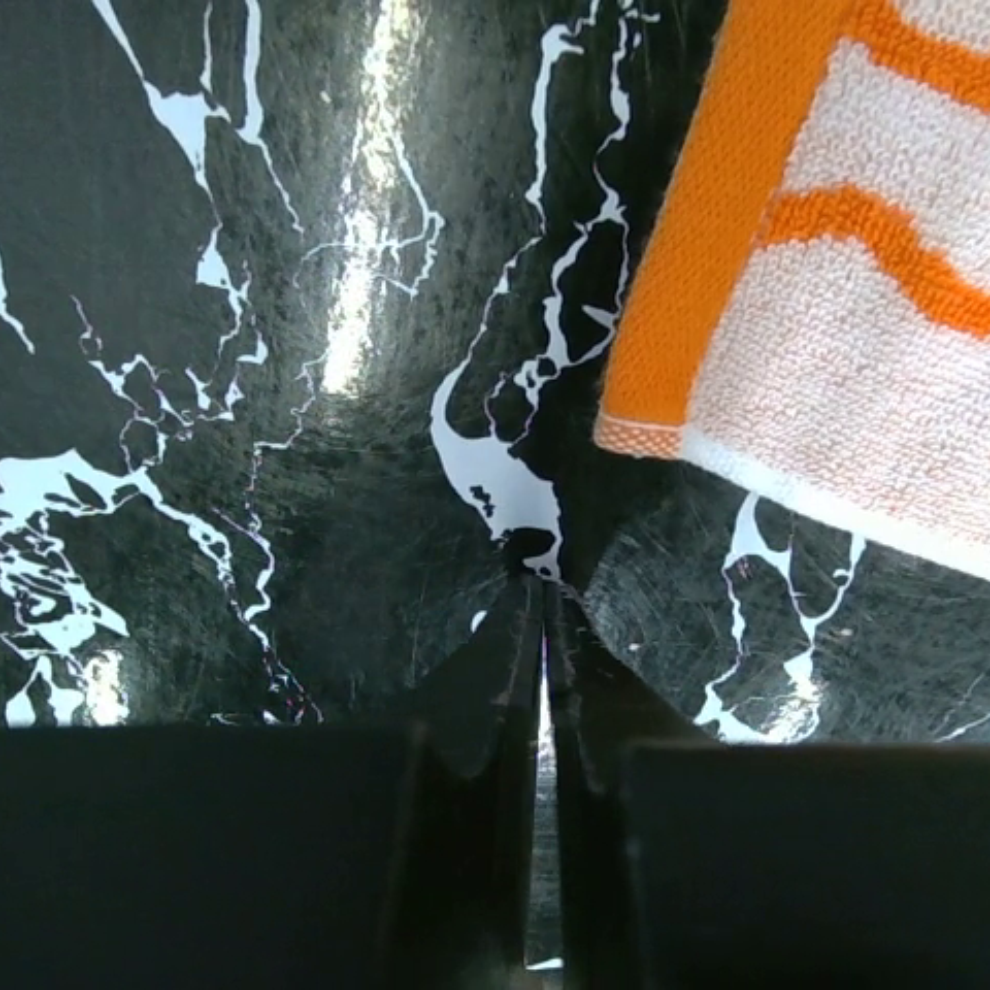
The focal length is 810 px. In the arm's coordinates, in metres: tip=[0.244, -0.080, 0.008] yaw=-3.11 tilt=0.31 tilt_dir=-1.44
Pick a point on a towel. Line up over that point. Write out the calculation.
Towel: pixel (918, 308)
Spot straight below the gripper: (544, 597)
Gap right in the image: about 0.054 m
Gap up in the image: about 0.058 m
Image right, in the arm's axes = (cos(yaw), sin(yaw)) = (cos(-3.11), sin(-3.11)) = (-1.000, -0.032)
Image up, in the arm's axes = (-sin(yaw), cos(yaw)) = (0.032, -1.000)
Move = gap right * image right + gap up * image up = 0.054 * (-1.000, -0.032) + 0.058 * (0.032, -1.000) = (-0.052, -0.060) m
Target = tip + move = (0.244, -0.080) + (-0.052, -0.060) = (0.192, -0.140) m
Length of the move = sqrt((-0.052)^2 + (-0.060)^2) = 0.079 m
Already lined up (within 0.02 m)? 0.079 >= 0.02, so no
